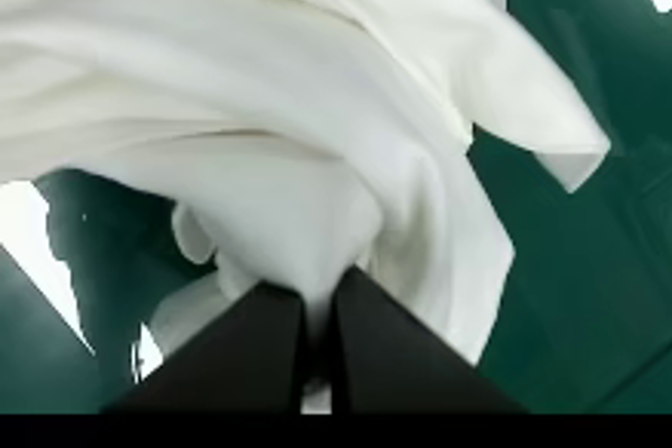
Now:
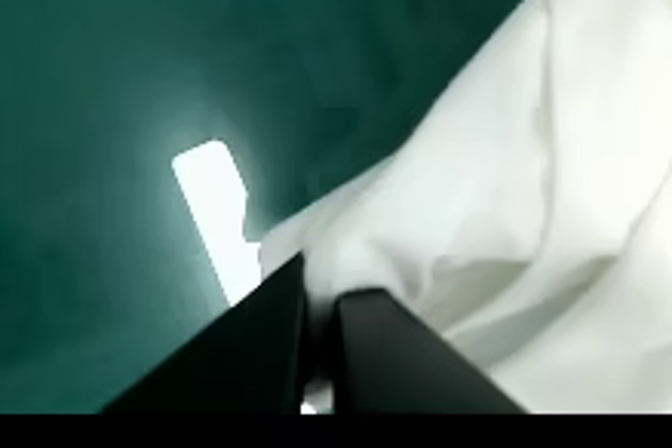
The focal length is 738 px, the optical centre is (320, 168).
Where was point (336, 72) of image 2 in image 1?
out of view
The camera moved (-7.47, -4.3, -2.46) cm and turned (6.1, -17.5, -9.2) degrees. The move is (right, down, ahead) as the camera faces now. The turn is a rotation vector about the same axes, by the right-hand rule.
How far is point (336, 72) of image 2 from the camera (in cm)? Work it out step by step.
Match in image 1: out of view, so can't triangulate
Depth by eye ≈ 29.4 cm
